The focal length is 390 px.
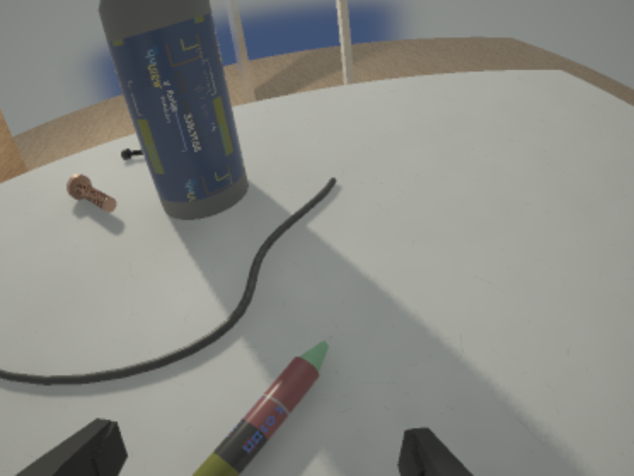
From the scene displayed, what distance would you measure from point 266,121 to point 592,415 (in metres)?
0.360

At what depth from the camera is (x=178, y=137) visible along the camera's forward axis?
0.718ft

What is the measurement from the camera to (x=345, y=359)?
0.164 m

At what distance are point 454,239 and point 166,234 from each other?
18.3cm

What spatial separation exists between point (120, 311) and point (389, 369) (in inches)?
5.76

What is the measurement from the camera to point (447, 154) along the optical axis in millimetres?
299

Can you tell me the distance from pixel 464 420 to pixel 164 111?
0.717ft

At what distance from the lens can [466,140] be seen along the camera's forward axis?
317 millimetres

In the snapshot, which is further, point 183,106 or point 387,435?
point 183,106

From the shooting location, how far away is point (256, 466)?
128mm

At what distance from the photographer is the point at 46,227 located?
0.276 meters

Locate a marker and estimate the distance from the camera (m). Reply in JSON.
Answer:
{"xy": [232, 454], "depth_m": 0.120}

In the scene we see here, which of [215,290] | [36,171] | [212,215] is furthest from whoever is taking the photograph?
[36,171]

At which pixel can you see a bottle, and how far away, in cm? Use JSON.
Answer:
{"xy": [174, 82], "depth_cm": 19.9}

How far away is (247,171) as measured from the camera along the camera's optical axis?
0.302 meters

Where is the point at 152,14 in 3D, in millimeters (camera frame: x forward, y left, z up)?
(172, 84, 121)

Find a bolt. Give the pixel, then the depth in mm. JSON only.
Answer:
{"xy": [96, 197], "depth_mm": 270}

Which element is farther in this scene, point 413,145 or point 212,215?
point 413,145

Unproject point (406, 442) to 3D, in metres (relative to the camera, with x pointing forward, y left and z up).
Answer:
(0.097, -0.026, -0.056)

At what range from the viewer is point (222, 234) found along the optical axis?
0.241 meters
